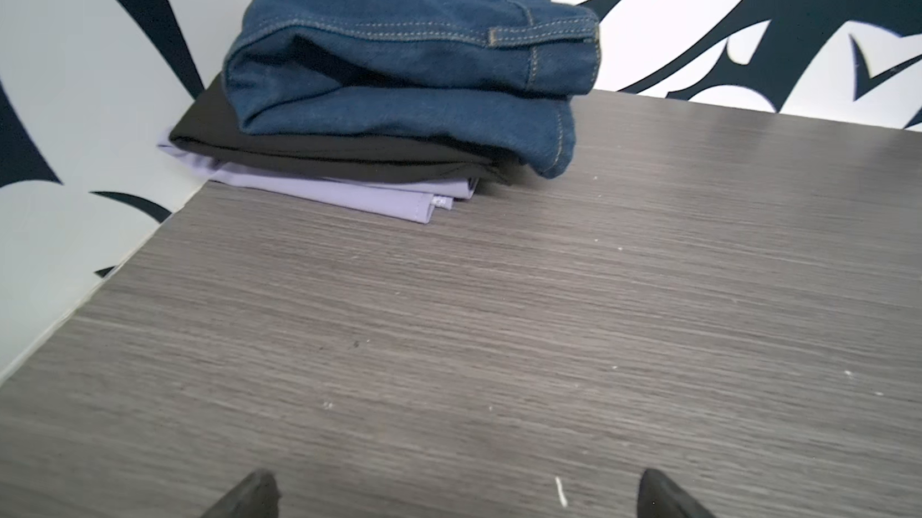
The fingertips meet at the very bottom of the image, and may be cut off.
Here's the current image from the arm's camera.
Query: How much up or down, in gripper terms, separates the jaws' aim from the black skirt at (343, 151) (inches)? A rough figure will do. Just the number. Use signs: + is up.
Result: 2
Query: After a 3.2 inches push forward along its pointing axis, is the end effector still shy of the lavender skirt at (366, 194)? Reply YES or NO.
Result: YES.
Query: Exercise: find the lateral displacement from the fingertips to the lavender skirt at (366, 194). Give it in inches. A rough figure will do. Just the number. Use signs: + is right.
Result: -2
Query: What's the distance from the claw tips to the denim skirt at (407, 61) (inches)? A rough figure will do. Just the number.
Result: 8
Query: Say whether the black skirt at (343, 151) is left of the gripper. Reply YES or NO.
Result: YES.
